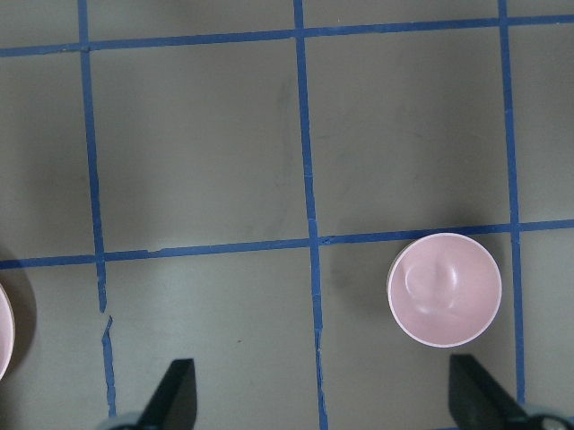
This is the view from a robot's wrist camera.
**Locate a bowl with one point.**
443,288

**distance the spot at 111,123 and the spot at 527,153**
472 mm

